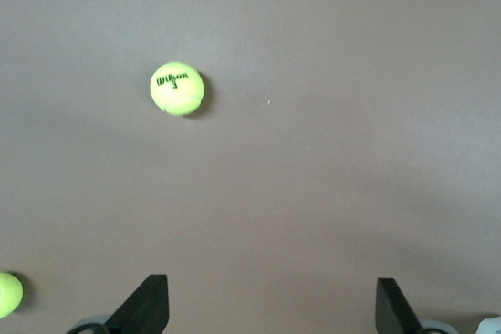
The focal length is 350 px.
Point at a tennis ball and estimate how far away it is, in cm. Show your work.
Location: (177, 88)
Endpoints: (150, 80), (202, 97)
Span in the image = √((202 − 150)² + (97 − 80)²) = 55 px
Physical span ≈ 6.7 cm
Distance = focal length × physical span ÷ span in the image = 350 × 6.7 ÷ 55 = 42.6 cm
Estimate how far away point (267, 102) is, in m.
0.509
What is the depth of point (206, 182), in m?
0.525
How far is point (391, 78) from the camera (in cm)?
50.2
